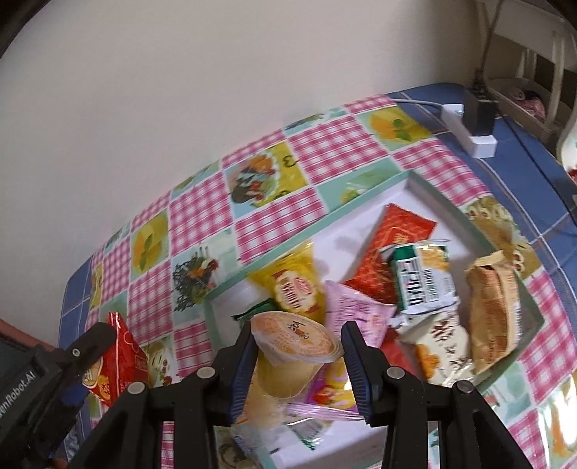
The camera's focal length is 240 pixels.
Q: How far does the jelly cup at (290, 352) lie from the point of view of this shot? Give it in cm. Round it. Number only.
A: 9
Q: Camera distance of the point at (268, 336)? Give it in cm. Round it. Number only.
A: 10
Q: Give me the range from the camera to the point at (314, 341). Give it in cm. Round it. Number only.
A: 10
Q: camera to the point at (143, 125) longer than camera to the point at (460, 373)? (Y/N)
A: Y
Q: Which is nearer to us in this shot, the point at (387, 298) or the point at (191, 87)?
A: point at (387, 298)
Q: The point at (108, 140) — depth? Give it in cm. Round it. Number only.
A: 34
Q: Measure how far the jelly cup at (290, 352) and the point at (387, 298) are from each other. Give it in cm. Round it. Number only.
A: 15
